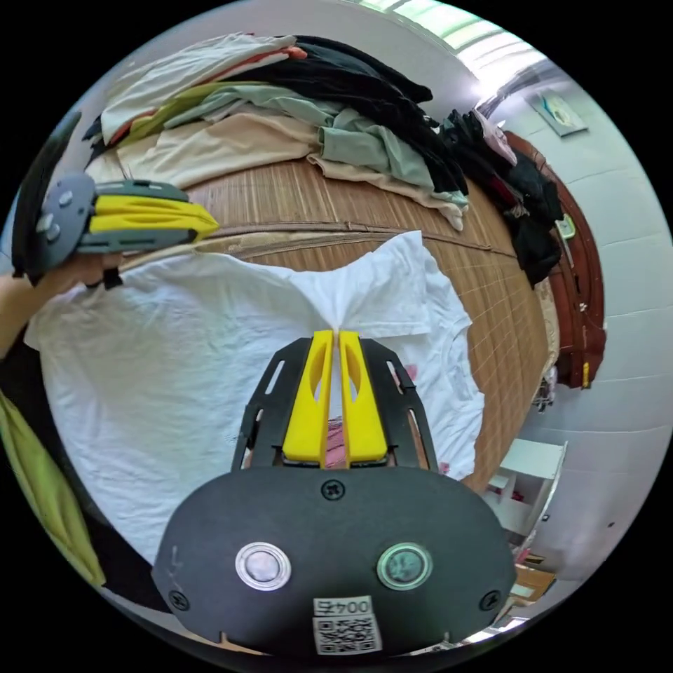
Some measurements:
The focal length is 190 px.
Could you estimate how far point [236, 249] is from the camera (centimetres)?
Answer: I'd estimate 20.0 centimetres.
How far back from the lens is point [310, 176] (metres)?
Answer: Roughly 0.254 metres from the viewpoint.
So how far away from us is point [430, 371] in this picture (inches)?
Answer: About 12.3 inches.
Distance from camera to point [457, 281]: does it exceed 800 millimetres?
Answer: nope
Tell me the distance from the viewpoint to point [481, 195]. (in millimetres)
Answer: 603 millimetres, roughly.
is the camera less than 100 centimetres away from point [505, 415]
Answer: yep
